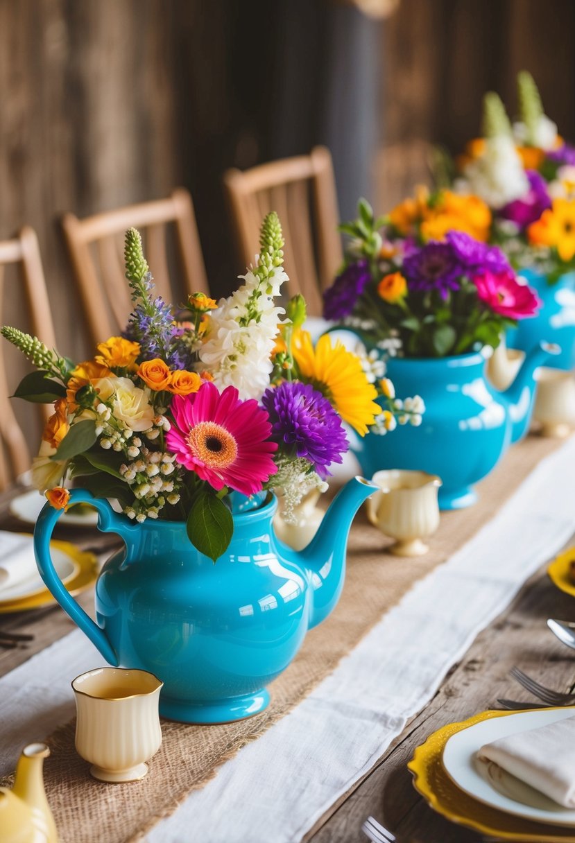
What's the actual width across the small ceramic pitcher at (117, 722) (inches)? Just the number.
2.4
Report the longest visible dimension of the teapot handle at (52, 577). (in inches) Just the number.
5.3
how wide would u say the flower arrangement at (426, 281) is
(in inches) Just the number.
7.8
need width of the teapot handle at (52, 577)
(in inches) Just the number.
2.7
The small ceramic pitcher at (117, 722) — depth (inches)? Just the number.
43.4
Would a ruler show the turquoise teapot at (208, 604) as wider than 10in? Answer yes or no.
no
